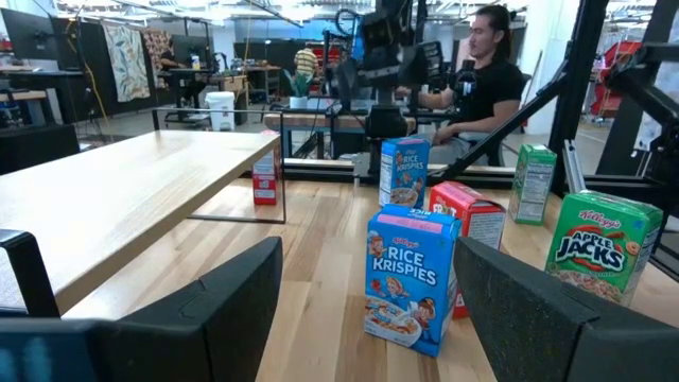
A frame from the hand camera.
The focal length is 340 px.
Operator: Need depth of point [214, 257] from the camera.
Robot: Around 47 cm
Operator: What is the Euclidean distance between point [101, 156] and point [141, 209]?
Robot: Around 19 cm
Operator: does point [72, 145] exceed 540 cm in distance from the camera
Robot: No
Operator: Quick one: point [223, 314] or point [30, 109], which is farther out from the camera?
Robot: Point [30, 109]
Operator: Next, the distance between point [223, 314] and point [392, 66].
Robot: Around 52 cm
